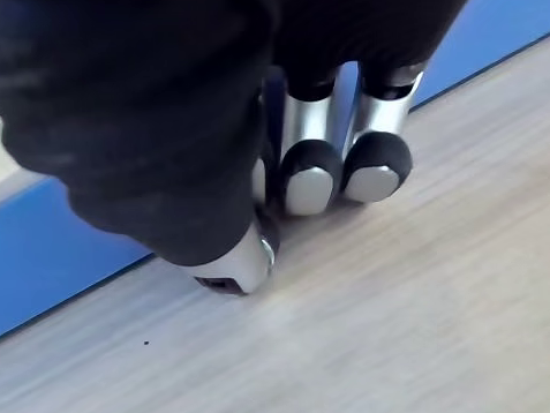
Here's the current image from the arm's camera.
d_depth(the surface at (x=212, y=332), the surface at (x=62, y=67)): 6.2 cm.
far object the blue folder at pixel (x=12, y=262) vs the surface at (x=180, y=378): The blue folder at pixel (x=12, y=262).
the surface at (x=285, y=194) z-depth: 11.2 cm.
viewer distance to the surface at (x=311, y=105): 10.6 cm.
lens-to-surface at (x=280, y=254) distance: 12.0 cm.
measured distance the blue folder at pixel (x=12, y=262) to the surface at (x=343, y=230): 12.0 cm.
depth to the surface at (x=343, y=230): 12.2 cm.
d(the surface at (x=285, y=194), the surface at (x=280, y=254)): 2.2 cm.
